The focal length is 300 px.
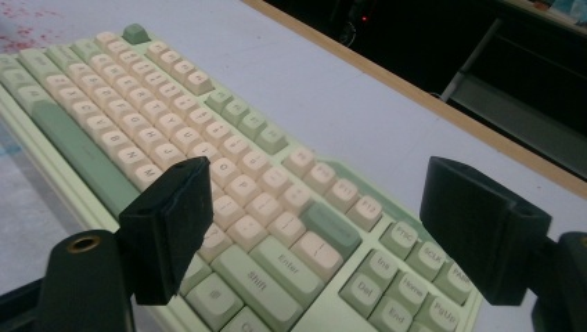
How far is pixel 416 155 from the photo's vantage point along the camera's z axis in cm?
31.6

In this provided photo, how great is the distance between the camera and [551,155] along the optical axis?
4.527ft

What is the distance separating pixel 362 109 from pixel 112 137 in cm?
25.9

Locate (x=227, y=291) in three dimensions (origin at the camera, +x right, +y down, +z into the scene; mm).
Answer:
(-31, 61, 145)

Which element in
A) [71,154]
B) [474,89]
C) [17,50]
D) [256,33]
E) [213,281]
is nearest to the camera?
[213,281]

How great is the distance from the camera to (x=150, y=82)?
237 millimetres

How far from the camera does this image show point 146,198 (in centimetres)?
7.0

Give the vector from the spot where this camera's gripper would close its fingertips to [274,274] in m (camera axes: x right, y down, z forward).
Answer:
(-0.018, 0.050, 0.045)

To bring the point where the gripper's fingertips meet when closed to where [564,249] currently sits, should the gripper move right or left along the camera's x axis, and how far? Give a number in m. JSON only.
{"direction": "right", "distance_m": 0.046}

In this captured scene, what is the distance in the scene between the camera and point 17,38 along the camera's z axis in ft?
0.948

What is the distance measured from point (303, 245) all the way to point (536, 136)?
5.497 feet

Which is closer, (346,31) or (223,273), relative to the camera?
(223,273)

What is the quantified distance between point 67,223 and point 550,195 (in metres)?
0.438

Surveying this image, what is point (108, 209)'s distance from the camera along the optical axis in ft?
0.549

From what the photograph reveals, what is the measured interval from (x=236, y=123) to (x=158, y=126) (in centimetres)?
5.5

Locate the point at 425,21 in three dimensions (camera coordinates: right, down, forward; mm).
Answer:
(673, -732, 1515)

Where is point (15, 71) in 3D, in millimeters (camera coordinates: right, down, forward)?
(-199, -68, 215)

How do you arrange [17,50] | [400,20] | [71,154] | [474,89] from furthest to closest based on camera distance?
[400,20]
[474,89]
[17,50]
[71,154]

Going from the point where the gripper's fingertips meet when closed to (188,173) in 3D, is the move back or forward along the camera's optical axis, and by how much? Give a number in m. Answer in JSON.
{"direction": "back", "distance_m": 0.030}

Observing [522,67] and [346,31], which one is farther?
[346,31]

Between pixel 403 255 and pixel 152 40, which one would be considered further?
pixel 152 40

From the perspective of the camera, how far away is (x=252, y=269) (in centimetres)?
15.4

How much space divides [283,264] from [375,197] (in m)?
0.088

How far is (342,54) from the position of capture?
50.0cm

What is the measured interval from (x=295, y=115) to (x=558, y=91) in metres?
1.510

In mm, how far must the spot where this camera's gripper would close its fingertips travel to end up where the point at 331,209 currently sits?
87

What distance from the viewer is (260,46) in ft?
1.334
